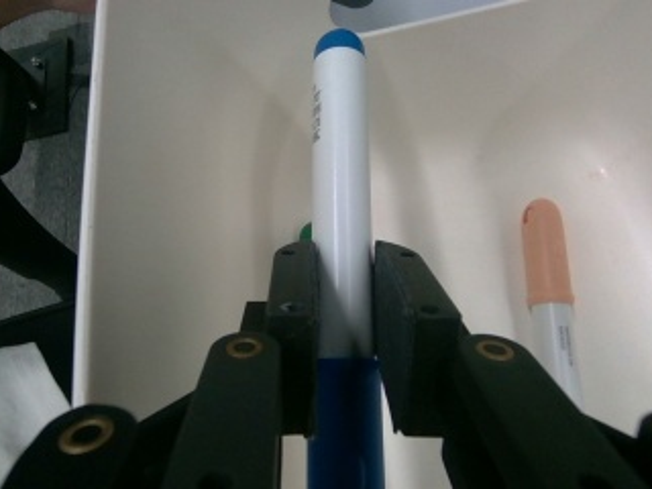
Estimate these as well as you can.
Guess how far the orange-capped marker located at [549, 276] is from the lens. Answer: The camera is 18.6 cm from the orange-capped marker located at [549, 276].
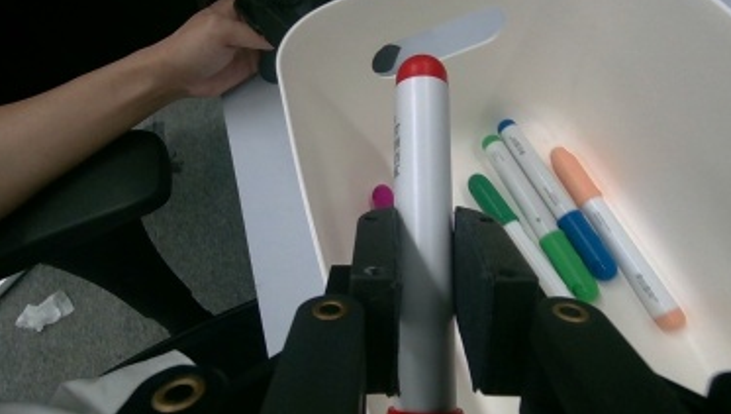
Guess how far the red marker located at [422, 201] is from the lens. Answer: The camera is 9.6 cm from the red marker located at [422, 201].
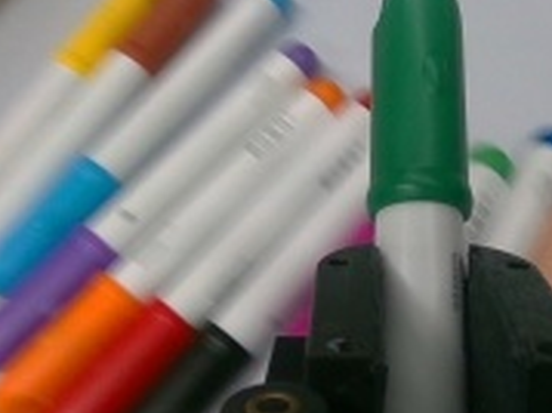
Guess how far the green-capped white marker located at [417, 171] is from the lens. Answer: The camera is 9.7 cm from the green-capped white marker located at [417, 171].
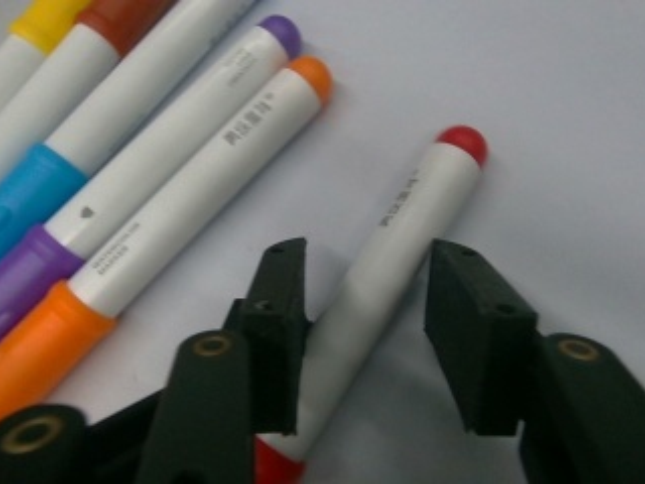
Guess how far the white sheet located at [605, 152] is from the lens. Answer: The camera is 12.2 cm from the white sheet located at [605, 152].
